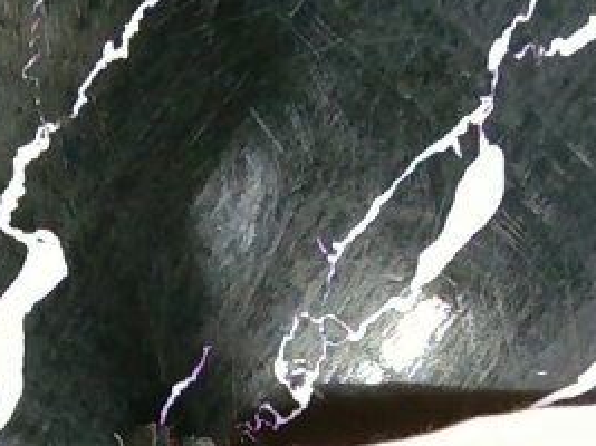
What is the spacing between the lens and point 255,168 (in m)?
0.138

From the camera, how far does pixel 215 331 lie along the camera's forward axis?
0.144 metres

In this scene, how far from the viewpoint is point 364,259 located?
14.9 centimetres

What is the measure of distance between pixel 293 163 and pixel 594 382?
75mm

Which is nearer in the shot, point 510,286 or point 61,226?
point 61,226

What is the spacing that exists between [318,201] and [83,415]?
5.3 centimetres

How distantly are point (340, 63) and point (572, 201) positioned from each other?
0.049 m

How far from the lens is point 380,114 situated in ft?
0.466

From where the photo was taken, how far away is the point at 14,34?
12.3 centimetres

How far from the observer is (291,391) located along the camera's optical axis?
152 millimetres

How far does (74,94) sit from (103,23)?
0.011 metres

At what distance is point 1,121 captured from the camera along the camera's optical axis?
0.125 meters

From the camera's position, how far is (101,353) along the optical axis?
140mm

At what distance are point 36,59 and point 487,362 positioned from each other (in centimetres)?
9.4

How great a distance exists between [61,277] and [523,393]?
0.290ft

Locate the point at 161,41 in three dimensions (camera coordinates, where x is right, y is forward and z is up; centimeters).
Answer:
(-2.0, 12.9, 2.6)

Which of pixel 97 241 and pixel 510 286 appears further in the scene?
pixel 510 286

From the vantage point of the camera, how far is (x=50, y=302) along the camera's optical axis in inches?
5.31

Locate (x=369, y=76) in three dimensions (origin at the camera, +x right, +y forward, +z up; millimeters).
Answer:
(10, 140, 22)

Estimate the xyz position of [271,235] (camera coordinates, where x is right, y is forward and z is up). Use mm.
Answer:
(-5, 142, -2)
